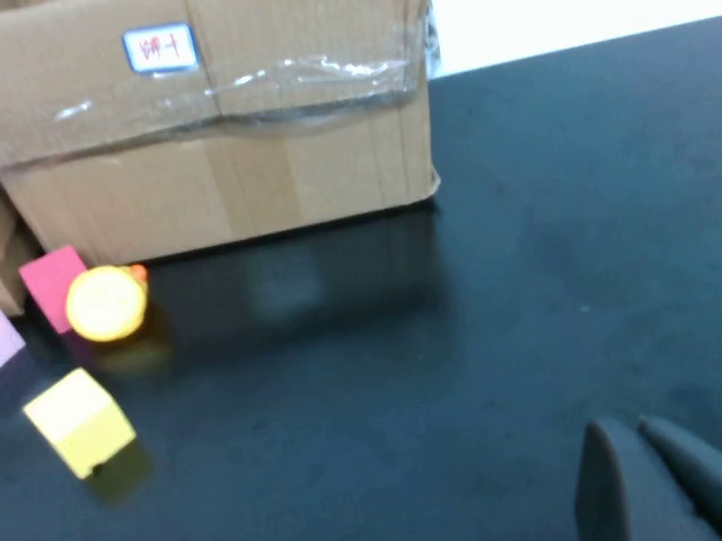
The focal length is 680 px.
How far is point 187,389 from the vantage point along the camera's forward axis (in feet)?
1.332

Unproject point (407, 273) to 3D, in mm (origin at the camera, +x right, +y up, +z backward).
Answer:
(33, 8, -456)

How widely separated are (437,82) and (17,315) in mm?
405

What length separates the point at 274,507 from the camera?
343mm

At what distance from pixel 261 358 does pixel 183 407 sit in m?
0.053

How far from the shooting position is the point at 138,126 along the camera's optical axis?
42.1 cm

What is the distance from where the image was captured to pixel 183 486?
14.11 inches

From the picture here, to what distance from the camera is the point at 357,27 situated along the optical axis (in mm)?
395

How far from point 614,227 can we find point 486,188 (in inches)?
3.80

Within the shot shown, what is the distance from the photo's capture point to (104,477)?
369mm

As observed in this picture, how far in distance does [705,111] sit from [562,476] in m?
0.363

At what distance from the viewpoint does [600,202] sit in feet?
1.589

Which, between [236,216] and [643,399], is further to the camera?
[236,216]

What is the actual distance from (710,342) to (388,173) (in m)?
0.228

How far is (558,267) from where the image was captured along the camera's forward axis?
1.448ft

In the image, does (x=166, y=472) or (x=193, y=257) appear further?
(x=193, y=257)

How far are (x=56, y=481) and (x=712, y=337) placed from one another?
36.8cm

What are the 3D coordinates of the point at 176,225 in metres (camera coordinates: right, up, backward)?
(-0.129, 0.042, -0.484)

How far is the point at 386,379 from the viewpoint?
0.393 meters

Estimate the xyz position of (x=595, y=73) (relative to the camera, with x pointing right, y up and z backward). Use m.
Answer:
(0.210, 0.188, -0.614)

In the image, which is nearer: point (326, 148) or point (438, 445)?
point (438, 445)
